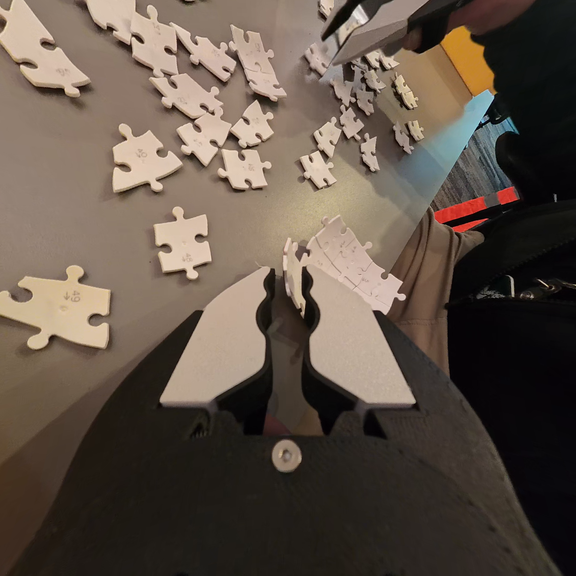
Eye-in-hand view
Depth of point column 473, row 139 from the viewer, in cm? about 285.8 centimeters
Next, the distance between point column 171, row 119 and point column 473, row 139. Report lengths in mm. about 3900 millimeters
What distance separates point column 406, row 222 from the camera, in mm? about 265 millimeters
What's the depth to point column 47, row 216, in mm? about 105 millimeters
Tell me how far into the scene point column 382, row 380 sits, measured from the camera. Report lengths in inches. about 2.7 inches
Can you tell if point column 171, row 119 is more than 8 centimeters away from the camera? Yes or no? yes
